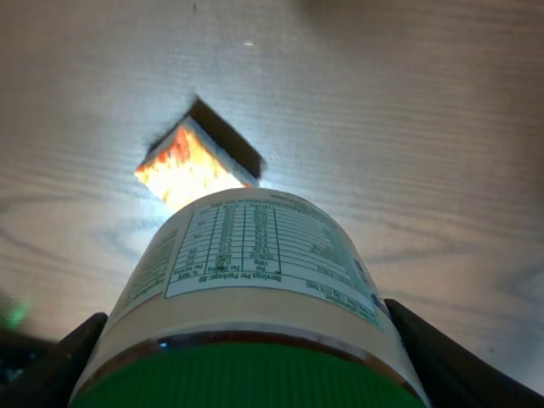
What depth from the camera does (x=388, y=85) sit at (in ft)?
0.780

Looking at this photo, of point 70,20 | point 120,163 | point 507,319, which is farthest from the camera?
point 507,319

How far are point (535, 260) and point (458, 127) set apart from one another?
13.5 centimetres

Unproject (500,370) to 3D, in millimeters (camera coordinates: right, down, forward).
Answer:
(215, 157, 368)

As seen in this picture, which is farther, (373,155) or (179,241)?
(373,155)

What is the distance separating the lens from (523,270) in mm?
309

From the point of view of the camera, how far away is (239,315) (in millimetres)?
62

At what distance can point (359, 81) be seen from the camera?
0.775ft

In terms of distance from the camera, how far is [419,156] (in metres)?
0.262

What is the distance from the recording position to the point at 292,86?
0.238 metres

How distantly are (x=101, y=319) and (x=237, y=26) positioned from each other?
0.635 ft

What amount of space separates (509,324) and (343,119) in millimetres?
243

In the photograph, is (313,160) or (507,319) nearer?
(313,160)

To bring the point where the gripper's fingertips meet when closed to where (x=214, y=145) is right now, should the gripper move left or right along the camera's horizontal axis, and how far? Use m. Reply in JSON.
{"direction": "left", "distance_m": 0.029}

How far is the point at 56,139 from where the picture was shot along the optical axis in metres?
0.257

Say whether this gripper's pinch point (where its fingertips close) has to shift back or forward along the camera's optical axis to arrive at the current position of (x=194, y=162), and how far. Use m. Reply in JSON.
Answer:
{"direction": "forward", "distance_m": 0.139}

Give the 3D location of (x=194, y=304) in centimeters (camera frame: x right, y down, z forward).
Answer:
(-1.4, 1.8, 6.5)

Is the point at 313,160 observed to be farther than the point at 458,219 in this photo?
No

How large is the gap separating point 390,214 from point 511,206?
84mm

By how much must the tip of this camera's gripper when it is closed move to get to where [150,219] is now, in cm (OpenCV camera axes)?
(-9.0, -2.2, 19.6)

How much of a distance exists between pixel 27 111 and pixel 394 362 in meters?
0.283

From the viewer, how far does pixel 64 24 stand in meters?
0.219

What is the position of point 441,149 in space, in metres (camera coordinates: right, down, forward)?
(0.113, -0.037, 0.259)

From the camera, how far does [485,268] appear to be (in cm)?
30.8

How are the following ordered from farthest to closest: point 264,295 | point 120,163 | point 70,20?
1. point 120,163
2. point 70,20
3. point 264,295

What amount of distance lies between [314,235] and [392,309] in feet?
0.080

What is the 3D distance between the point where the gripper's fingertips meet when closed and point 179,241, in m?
0.030
